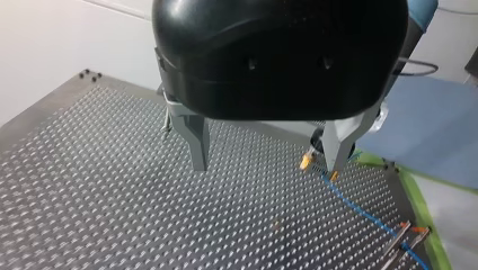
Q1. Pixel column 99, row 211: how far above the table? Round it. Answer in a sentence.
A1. It's 0 centimeters up.

